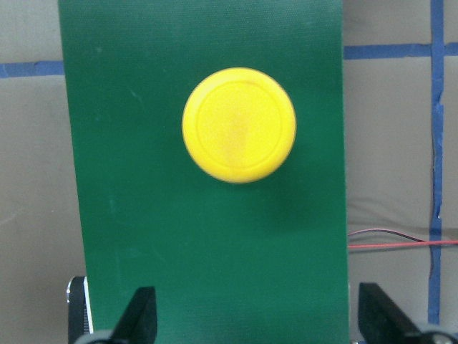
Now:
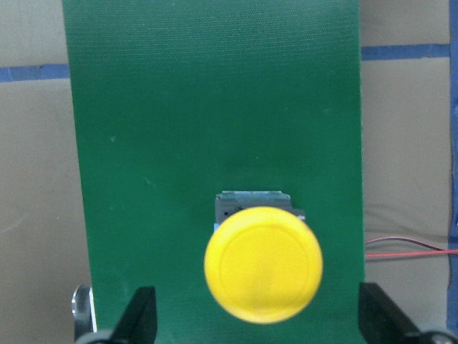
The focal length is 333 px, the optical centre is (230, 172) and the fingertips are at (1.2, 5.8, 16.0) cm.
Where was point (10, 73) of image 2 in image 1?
[5, 70]
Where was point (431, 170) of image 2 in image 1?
[413, 165]
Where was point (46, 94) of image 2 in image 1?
[40, 90]
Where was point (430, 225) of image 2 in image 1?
[412, 217]
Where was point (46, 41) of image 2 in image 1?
[41, 38]
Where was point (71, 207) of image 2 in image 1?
[65, 200]
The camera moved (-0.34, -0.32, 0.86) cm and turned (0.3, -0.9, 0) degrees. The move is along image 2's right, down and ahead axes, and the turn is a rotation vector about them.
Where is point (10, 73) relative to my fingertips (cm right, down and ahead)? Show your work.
Match in image 1: (5, 70)
Lens distortion: small
Without the rotation = (5, 70) rotated by (-0.3, 0.9, 0) degrees = (13, 73)
Shift in x = 13 − 10 = 3 px, too small to triangulate
Depth ≈ 23.9 cm
Right of the camera = (x − centre x) × depth ÷ focal length = (10 − 230) × 23.9 ÷ 333 = -15.8 cm
Down from the camera = (y − centre y) × depth ÷ focal length = (73 − 172) × 23.9 ÷ 333 = -7.1 cm
Offset = (right, down, depth) − fingertips = (-15.8, -7.1, 23.9) − (1.2, 5.8, 16.0) = (-17.0, -12.9, 7.9) cm
Would closing now pinch that exact spot? no
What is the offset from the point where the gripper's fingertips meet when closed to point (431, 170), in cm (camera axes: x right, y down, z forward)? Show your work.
Match in image 1: (413, 165)
Lens distortion: small
Without the rotation = (413, 165) rotated by (-0.3, 0.9, 0) degrees = (420, 167)
Shift in x = 420 − 431 = -11 px
Pixels from centre = 420 − 230 = 190 px
Depth = (focal length × move right − pixels from centre × move ahead) ÷ shift = (333 × (-0.34) − 190 × 0.86) ÷ (-11) = (-113.22 − 163.4) ÷ (-11) = -276.62 ÷ (-11) = 25.1 cm
Right of the camera = (x − centre x) × depth ÷ focal length = (431 − 230) × 25.1 ÷ 333 = 15.2 cm
Down from the camera = (y − centre y) × depth ÷ focal length = (170 − 172) × 25.1 ÷ 333 = -0.2 cm
Offset = (right, down, depth) − fingertips = (15.2, -0.2, 25.1) − (1.2, 5.8, 16.0) = (14.0, -6.0, 9.1) cm
Would closing now pinch that exact spot? no
